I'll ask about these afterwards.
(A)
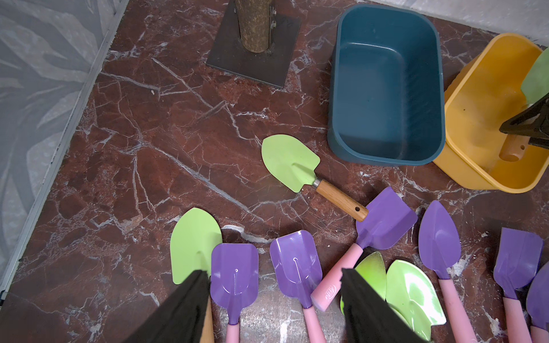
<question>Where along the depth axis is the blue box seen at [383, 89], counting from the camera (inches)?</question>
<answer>14.1 in.</answer>
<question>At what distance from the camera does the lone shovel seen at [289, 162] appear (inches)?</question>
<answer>12.7 in.</answer>
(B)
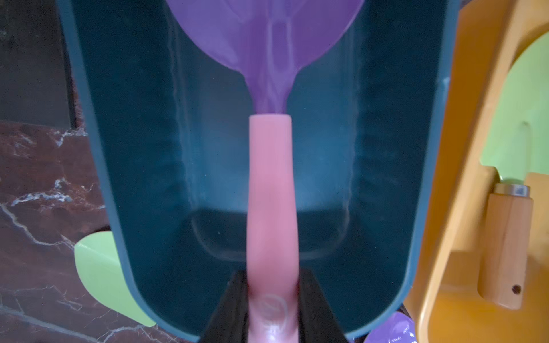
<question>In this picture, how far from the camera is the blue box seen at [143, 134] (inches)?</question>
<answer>4.7 in.</answer>
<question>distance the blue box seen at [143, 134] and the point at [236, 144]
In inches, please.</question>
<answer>2.4 in.</answer>
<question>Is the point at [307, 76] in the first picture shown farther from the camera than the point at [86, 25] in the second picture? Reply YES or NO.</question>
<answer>YES.</answer>
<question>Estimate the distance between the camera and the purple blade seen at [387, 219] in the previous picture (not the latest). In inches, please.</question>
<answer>12.2 in.</answer>
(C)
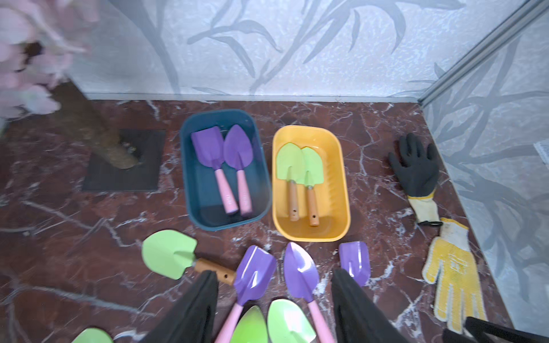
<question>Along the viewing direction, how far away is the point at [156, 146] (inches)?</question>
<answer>17.8 in.</answer>
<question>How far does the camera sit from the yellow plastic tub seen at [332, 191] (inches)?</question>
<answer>18.7 in.</answer>
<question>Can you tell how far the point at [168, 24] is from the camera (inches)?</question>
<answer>15.1 in.</answer>
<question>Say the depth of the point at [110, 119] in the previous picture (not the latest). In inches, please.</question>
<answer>3.9 in.</answer>
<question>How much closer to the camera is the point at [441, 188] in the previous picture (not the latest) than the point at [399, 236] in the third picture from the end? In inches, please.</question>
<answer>7.5 in.</answer>
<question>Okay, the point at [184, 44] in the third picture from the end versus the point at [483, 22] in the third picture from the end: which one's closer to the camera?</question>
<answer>The point at [184, 44] in the third picture from the end.</answer>
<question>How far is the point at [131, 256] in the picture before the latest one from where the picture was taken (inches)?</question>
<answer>4.3 in.</answer>
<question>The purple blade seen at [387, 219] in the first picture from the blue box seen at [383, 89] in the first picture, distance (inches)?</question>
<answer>8.7 in.</answer>
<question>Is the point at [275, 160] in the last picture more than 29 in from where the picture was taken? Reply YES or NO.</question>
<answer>NO.</answer>
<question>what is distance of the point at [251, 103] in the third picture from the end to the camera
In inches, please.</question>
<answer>13.4 in.</answer>
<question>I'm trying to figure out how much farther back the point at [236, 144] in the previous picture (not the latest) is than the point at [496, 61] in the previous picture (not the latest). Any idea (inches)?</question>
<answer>2.7 in.</answer>
